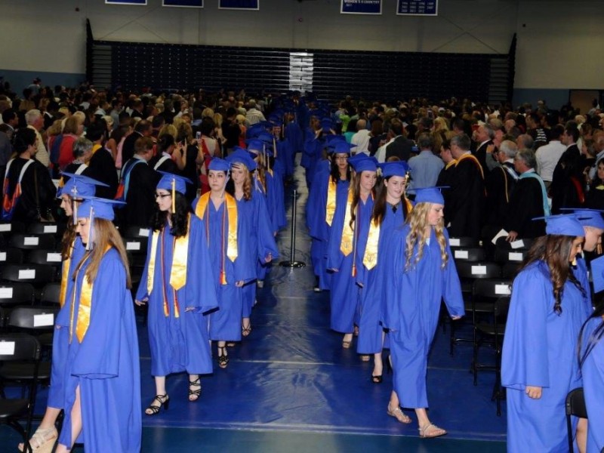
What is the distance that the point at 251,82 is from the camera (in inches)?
1184

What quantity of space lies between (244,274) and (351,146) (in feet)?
9.37

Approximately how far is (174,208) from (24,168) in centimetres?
346

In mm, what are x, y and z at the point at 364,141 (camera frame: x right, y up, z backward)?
(1047, 1427, -14523)

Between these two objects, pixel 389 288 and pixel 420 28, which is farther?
pixel 420 28

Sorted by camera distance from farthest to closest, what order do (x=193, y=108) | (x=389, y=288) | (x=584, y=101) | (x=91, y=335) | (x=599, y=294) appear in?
(x=584, y=101) → (x=193, y=108) → (x=599, y=294) → (x=389, y=288) → (x=91, y=335)

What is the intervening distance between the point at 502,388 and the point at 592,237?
2410mm

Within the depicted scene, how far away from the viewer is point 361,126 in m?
15.0

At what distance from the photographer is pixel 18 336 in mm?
5770

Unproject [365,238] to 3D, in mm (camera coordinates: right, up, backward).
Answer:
(584, -107, -7918)

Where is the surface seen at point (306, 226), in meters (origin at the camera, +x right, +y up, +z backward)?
(0.07, 0.01, -14.99)

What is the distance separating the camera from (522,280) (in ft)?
16.8

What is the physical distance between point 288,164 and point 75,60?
45.4 ft

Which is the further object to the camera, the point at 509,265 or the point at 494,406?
the point at 509,265

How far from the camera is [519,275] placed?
5164mm

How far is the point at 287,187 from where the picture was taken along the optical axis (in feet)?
63.4

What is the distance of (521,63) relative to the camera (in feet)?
96.2

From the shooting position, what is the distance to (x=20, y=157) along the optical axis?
9.26 m

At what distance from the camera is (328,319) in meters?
9.56

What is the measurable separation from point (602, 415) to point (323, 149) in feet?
28.1

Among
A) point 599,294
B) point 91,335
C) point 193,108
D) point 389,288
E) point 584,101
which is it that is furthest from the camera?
point 584,101

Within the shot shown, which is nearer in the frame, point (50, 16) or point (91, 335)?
point (91, 335)

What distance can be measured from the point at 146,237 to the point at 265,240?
5.62 ft
